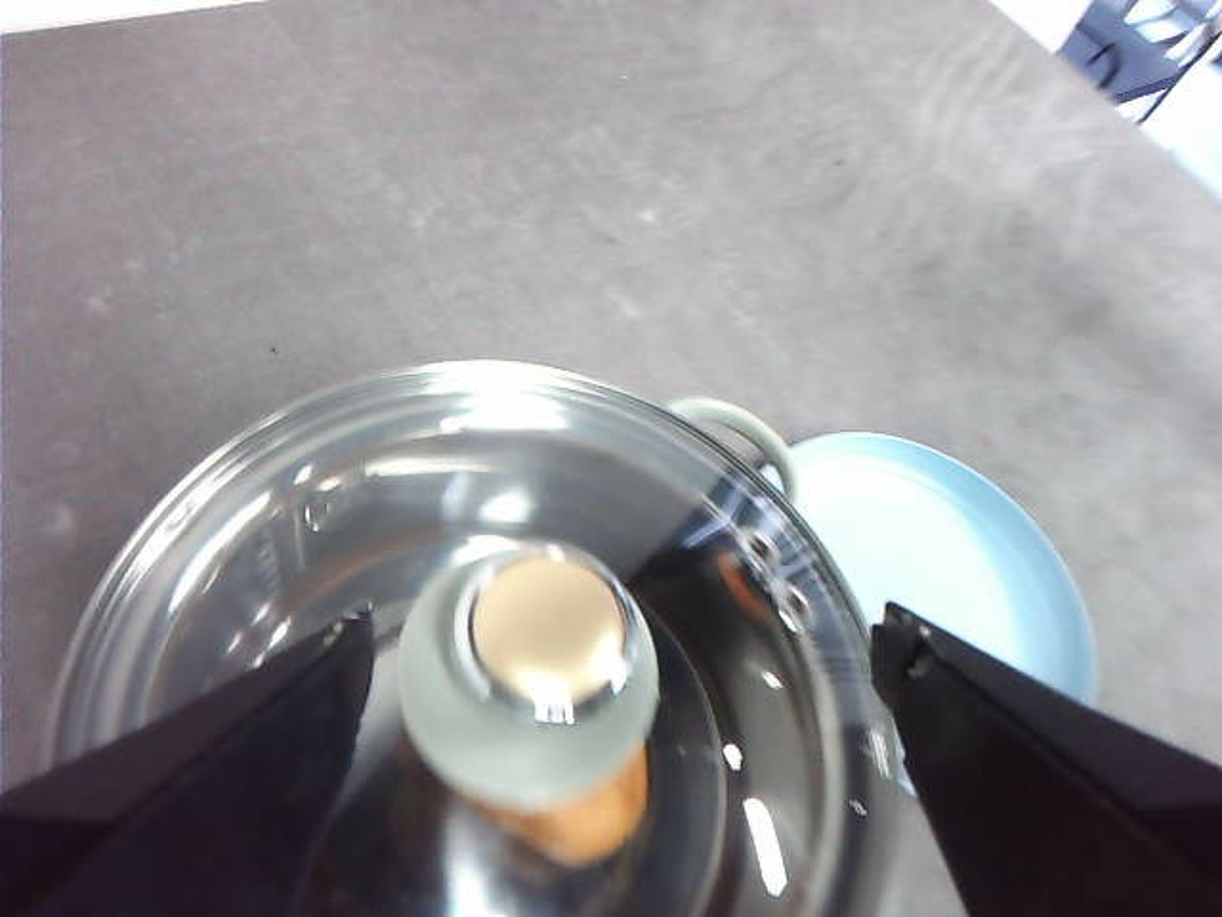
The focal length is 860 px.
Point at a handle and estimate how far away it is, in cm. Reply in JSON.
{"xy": [728, 415], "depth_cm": 36.3}
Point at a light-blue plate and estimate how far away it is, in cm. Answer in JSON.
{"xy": [923, 533], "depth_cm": 50.4}
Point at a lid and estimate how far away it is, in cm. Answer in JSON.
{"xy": [621, 717], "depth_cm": 22.6}
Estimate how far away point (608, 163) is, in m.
0.621
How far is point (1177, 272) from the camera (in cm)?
71.7
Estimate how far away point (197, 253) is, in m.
0.490
